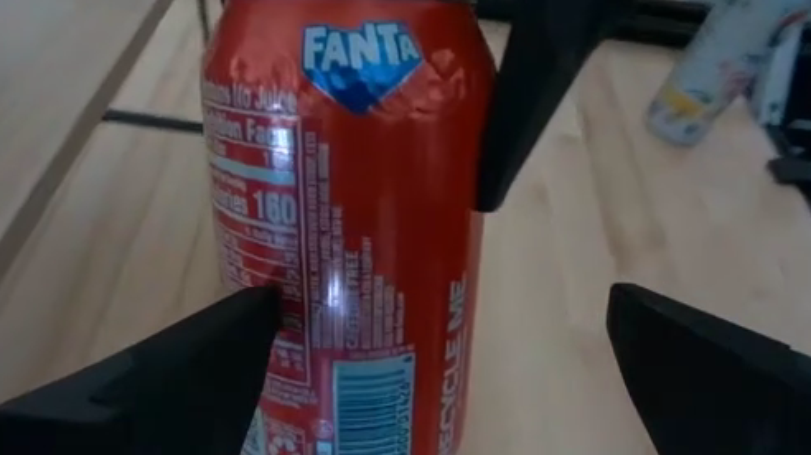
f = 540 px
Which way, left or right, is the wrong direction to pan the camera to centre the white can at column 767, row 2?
left

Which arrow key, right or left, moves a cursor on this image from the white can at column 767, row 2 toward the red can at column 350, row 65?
left

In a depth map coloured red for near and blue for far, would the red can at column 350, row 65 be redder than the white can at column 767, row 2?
yes

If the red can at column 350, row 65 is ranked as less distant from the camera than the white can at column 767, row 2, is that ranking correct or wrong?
correct

